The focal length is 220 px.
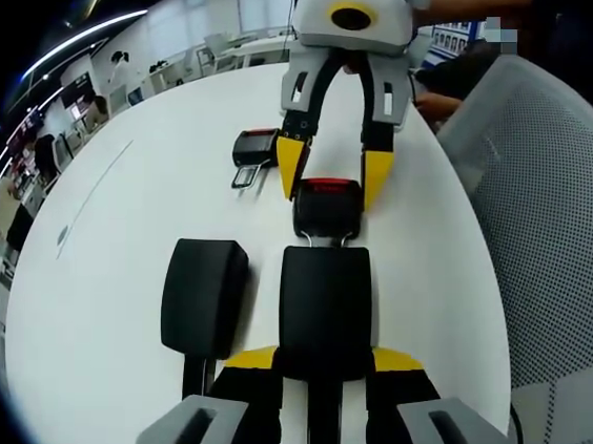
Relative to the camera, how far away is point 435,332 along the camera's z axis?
11.5 centimetres

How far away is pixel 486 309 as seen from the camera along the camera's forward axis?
115 mm

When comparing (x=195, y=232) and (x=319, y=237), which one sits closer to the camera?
(x=319, y=237)

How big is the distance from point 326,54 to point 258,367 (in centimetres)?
21.0

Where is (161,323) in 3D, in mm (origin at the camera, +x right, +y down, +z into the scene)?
(-90, 63, 114)

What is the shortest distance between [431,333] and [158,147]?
422mm

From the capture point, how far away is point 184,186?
227mm

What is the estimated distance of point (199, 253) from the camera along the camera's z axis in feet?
0.44

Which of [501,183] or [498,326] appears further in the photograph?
[501,183]

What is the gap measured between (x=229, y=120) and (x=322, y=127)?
0.15 meters

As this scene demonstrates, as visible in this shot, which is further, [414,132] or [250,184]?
[414,132]

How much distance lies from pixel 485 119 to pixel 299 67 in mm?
231

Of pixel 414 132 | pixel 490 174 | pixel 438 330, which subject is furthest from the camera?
pixel 414 132

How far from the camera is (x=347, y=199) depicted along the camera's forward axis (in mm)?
157

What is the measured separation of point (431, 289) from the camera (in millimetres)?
134

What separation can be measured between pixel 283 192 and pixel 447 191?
0.17 m

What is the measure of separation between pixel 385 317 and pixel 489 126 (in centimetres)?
26.2

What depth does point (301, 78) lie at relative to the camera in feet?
0.50

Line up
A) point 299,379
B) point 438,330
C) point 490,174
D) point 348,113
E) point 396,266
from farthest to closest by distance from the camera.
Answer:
point 348,113 → point 490,174 → point 396,266 → point 438,330 → point 299,379

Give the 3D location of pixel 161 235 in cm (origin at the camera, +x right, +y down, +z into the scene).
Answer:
(-13.2, 1.0, 18.8)

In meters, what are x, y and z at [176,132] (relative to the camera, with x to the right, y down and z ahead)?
(-0.211, -0.157, 0.324)

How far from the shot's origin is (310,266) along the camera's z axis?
0.11 metres

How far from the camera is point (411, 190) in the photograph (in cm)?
19.2
